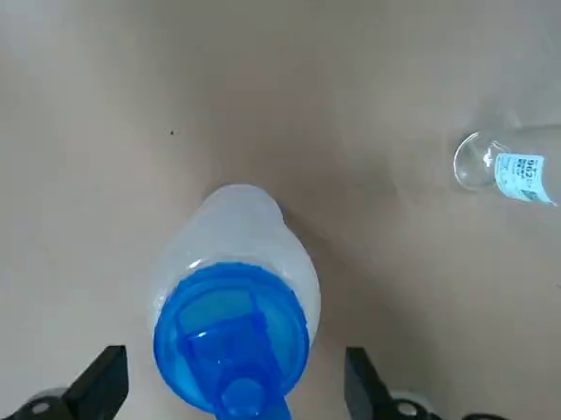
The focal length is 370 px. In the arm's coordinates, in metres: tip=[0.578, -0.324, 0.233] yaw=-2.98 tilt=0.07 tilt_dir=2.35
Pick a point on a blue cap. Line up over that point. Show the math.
Blue cap: at (230, 345)
Where the gripper would land: (238, 352)
Error right in the image ≈ -0.003 m
Error up in the image ≈ 0.013 m
Image right, in the arm's axes = (cos(yaw), sin(yaw)) = (cos(-2.98), sin(-2.98)) = (-0.987, -0.161)
Image up, in the arm's axes = (-sin(yaw), cos(yaw)) = (0.161, -0.987)
Move = error right × image right + error up × image up = -0.003 × (-0.987, -0.161) + 0.013 × (0.161, -0.987) = (0.005, -0.012) m
Target = tip + move = (0.578, -0.324) + (0.005, -0.012) = (0.583, -0.336) m
Distance to move = √(0.005² + (-0.012)²) = 0.013 m
Lined up already (within 0.02 m)? 0.013 < 0.02, so yes
